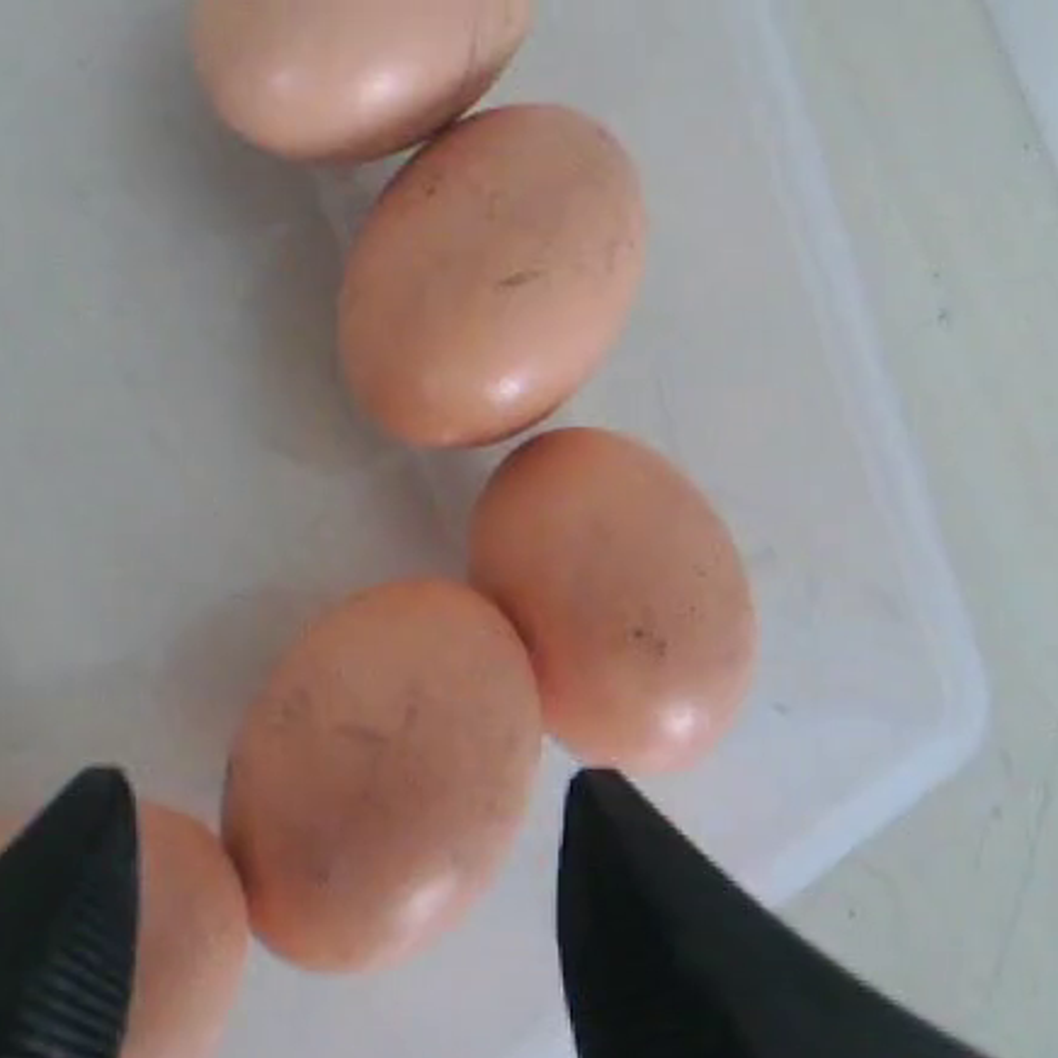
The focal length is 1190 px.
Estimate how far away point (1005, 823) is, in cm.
29.4
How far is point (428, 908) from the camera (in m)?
0.15
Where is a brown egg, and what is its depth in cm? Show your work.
Location: (603, 552)
Edge pixels: (539, 438), (702, 753)
Size in pixels = √((702 − 539)² + (753 − 438)²) = 355 px
True size ≈ 5.4 cm
Depth = focal length × true size ÷ size in pixels = 1190 × 5.4 ÷ 355 = 18.1 cm
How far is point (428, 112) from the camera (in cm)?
17.1
